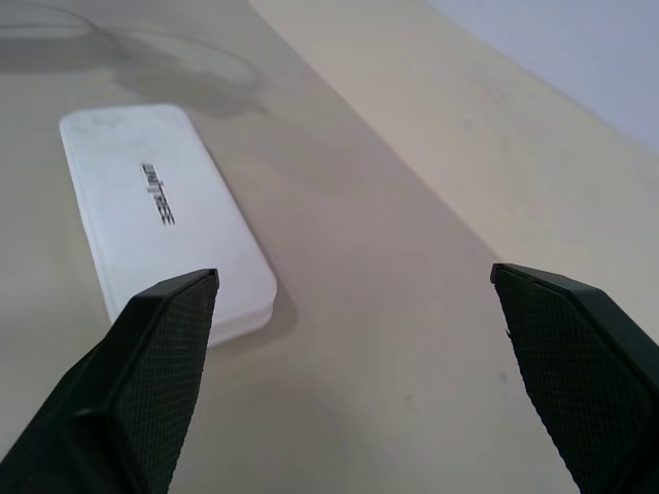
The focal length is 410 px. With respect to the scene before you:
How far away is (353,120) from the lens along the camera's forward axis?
1.344 ft

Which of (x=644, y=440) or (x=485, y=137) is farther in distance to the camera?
(x=485, y=137)

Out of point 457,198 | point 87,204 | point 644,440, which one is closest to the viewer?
point 644,440

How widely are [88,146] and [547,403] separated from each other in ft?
0.983

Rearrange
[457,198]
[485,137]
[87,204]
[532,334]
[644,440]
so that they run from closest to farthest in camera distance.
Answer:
[644,440], [532,334], [87,204], [457,198], [485,137]

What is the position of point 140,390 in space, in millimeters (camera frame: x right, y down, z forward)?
(-28, 22, 62)

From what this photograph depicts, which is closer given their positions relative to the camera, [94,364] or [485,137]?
[94,364]

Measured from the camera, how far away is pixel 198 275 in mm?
94

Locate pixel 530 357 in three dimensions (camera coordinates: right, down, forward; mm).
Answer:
(43, 24, 85)

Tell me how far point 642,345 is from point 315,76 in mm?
441

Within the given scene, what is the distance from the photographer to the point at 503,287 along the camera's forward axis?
0.098 metres

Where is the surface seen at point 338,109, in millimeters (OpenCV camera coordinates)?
(14, -140, 417)

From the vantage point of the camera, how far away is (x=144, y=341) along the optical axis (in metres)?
0.065

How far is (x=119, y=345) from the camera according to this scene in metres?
0.064

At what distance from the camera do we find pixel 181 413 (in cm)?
7.7

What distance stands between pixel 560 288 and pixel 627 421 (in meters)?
0.025

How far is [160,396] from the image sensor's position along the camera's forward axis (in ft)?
0.222

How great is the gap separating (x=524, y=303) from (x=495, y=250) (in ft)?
0.865

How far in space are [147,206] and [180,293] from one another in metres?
0.191

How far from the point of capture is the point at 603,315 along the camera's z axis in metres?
0.068

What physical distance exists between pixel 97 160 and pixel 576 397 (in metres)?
0.289

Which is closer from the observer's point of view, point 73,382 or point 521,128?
point 73,382

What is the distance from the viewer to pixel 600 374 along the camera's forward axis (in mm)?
64
